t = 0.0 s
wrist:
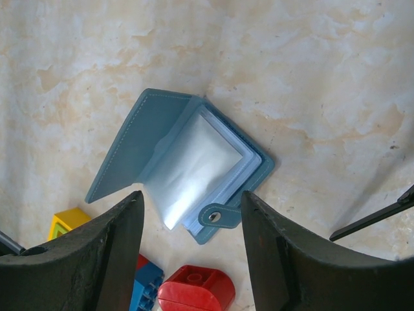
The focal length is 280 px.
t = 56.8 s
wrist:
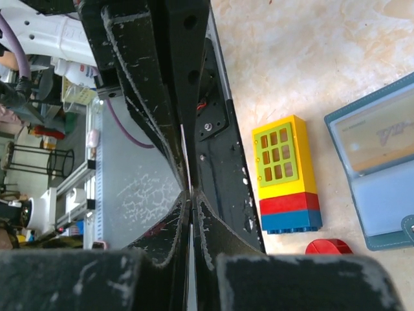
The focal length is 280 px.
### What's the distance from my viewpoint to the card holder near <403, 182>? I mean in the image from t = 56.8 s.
267 mm.

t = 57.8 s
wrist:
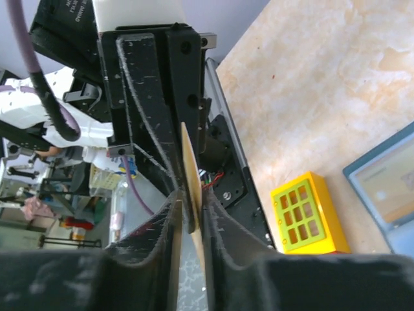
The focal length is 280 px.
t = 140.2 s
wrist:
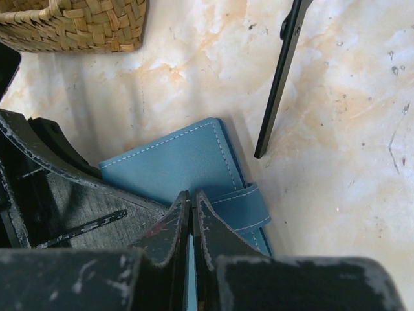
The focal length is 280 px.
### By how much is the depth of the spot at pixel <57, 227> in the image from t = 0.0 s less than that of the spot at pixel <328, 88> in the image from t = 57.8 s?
94 mm.

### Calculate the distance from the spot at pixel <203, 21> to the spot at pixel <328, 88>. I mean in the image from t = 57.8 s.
366 mm.

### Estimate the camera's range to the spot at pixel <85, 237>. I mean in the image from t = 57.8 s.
3658 mm.

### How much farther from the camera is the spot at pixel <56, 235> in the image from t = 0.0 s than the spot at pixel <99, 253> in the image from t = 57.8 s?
267 mm.

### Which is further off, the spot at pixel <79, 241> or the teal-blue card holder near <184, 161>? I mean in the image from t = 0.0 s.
The teal-blue card holder near <184, 161>.

